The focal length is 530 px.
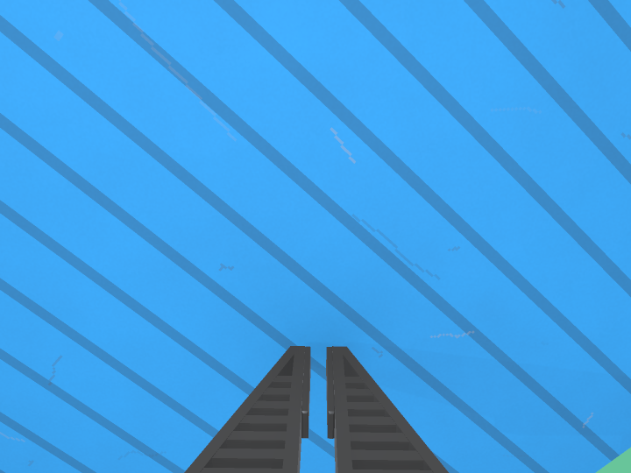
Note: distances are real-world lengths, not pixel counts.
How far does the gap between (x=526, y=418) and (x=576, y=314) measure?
3.6 cm

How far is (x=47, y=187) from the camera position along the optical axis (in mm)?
133

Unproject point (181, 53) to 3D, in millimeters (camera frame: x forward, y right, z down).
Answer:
(122, -31, -42)

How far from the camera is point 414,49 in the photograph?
12.2 centimetres

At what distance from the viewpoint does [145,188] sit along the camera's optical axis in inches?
5.24

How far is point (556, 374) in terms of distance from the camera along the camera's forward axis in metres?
0.153

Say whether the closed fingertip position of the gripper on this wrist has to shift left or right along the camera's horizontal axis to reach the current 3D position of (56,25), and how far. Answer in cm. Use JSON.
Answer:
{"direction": "left", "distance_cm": 6.0}

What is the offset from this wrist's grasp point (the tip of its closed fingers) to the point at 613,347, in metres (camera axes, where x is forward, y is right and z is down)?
(0.004, 0.084, -0.002)

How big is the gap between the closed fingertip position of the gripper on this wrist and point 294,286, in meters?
0.021

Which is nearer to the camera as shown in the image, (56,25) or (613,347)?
(56,25)

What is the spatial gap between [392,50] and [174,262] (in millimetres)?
77

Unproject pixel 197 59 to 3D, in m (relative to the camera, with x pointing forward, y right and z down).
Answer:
(0.122, -0.027, -0.041)

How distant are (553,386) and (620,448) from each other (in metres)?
0.033

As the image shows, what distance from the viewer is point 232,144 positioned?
0.424ft

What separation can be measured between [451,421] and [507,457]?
2.3 cm

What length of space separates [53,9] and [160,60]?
26 millimetres

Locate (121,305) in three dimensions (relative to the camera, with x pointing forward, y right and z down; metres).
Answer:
(0.144, -0.053, 0.019)

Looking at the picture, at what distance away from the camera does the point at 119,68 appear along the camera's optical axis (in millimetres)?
123

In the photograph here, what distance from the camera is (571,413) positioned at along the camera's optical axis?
0.157 m

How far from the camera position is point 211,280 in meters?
0.142

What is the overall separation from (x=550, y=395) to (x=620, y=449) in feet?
0.105

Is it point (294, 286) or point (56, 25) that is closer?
point (56, 25)

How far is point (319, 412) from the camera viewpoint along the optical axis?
0.514 feet
